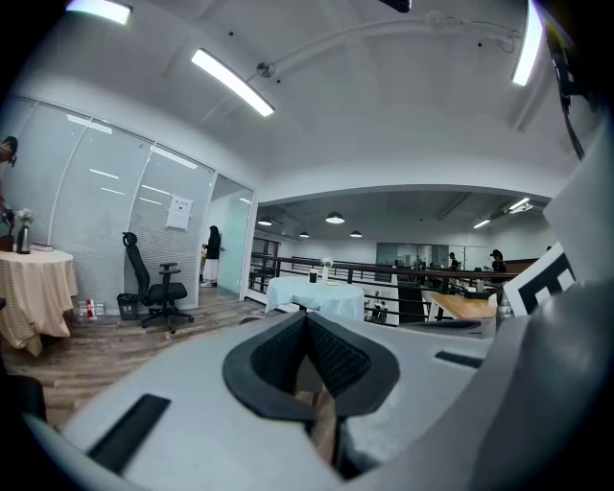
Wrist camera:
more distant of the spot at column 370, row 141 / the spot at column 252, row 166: The spot at column 252, row 166
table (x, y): column 317, row 294
